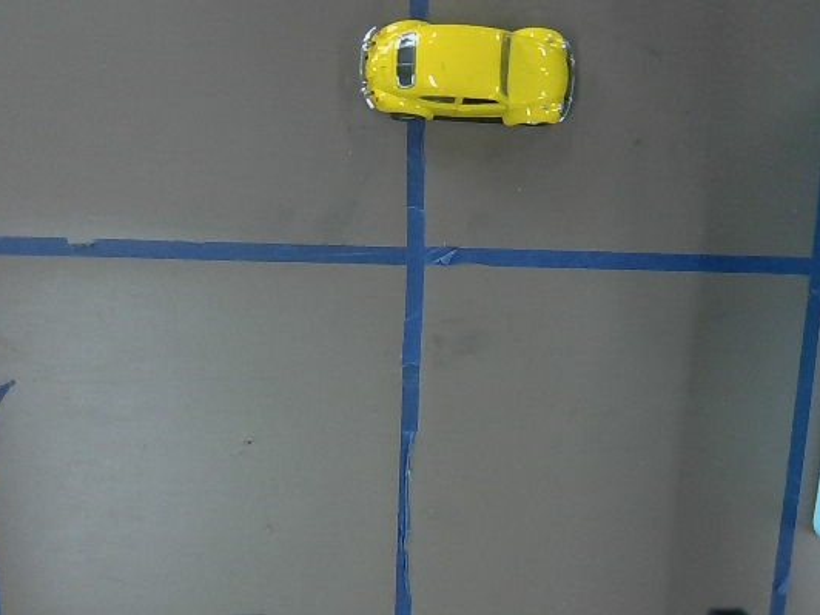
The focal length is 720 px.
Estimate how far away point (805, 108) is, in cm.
40.2
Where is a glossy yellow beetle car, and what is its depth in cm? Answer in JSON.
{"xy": [424, 70], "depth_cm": 35.9}
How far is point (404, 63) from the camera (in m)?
0.36
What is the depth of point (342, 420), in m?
0.42
